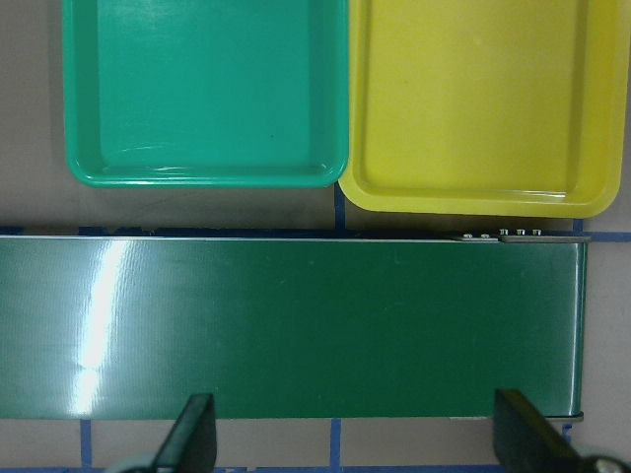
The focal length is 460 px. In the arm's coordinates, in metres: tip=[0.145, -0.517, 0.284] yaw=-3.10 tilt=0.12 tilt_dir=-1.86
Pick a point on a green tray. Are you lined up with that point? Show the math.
Green tray: at (191, 93)
Spot straight below the gripper: (323, 307)
Gap right in the picture: about -0.114 m
Gap up in the picture: about 0.194 m
Picture right, in the arm's axes = (cos(yaw), sin(yaw)) = (cos(-3.10), sin(-3.10)) = (-0.999, -0.042)
Picture up, in the arm's axes = (-sin(yaw), cos(yaw)) = (0.042, -0.999)
Move = gap right * picture right + gap up * picture up = -0.114 * (-0.999, -0.042) + 0.194 * (0.042, -0.999) = (0.122, -0.189) m
New position = tip + move = (0.145, -0.517) + (0.122, -0.189) = (0.267, -0.706) m
Distance to move = sqrt(0.122^2 + (-0.189)^2) = 0.225 m
Lined up (within 0.02 m)? 0.225 >= 0.02, so no
